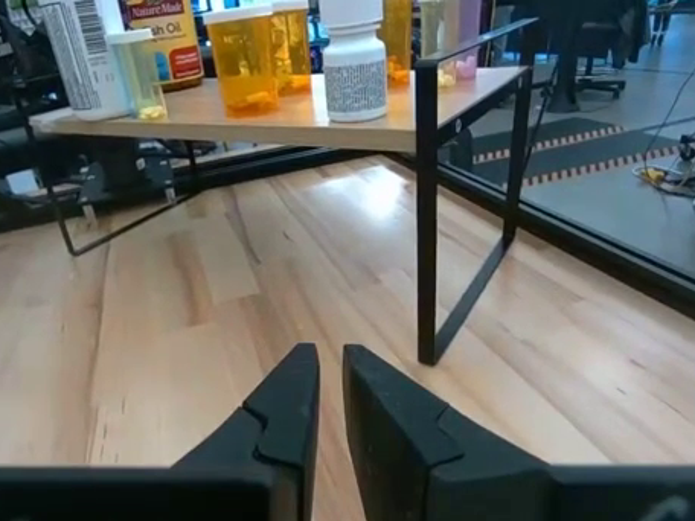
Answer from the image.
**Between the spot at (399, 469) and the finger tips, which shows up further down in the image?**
The spot at (399, 469).

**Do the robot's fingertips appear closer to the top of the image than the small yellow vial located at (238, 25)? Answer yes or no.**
No.

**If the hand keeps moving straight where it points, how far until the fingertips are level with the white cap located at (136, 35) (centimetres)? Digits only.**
30.5

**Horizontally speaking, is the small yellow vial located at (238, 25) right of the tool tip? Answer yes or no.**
No.

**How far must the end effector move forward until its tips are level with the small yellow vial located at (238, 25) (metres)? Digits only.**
0.255

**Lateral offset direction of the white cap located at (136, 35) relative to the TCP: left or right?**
left

